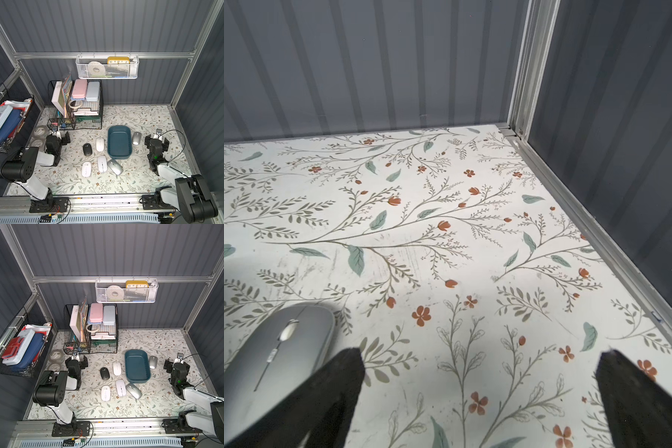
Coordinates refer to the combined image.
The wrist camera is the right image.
Estimate the sideways and vertical offset of the silver mouse @ (271, 365) from the gripper's line of sight.
[A] right 145 mm and up 71 mm
[B] left 145 mm and up 71 mm
[C] right 145 mm and down 71 mm
[D] left 145 mm and down 71 mm
Answer: D
Suppose you drive the end effector forward by 23 mm. Would you still come up short of the silver mouse @ (271, 365)?
[A] No
[B] Yes
Answer: B
